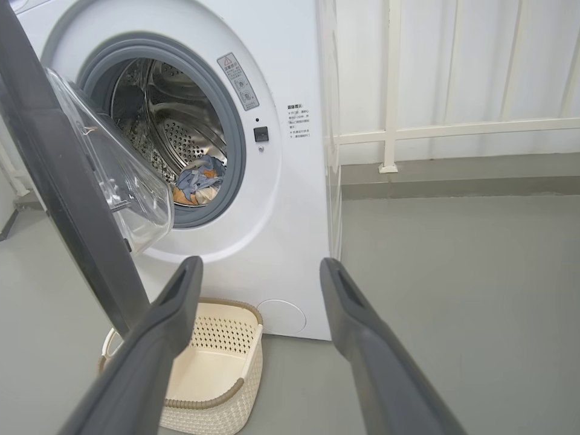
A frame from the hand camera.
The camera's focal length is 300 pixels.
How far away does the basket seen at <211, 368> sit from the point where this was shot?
58.9 cm
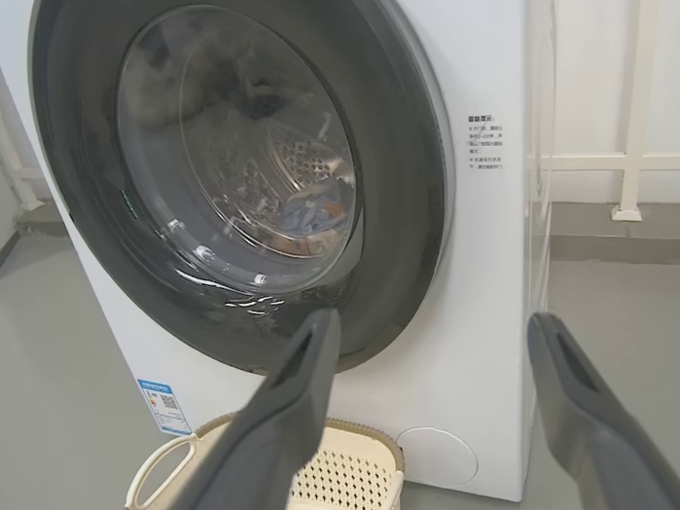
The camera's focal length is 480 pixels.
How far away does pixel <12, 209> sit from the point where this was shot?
179.8 cm
